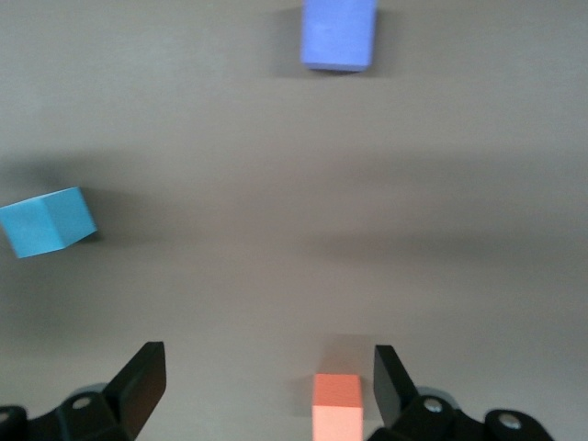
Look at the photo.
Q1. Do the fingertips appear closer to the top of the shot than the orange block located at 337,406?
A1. yes

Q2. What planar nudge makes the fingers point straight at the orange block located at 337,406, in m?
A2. right by 0.065; down by 0.201

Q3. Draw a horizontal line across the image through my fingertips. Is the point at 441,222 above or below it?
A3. above

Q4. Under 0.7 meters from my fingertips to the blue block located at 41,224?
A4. yes

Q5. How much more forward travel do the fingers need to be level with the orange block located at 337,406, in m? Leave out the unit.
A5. 0.255

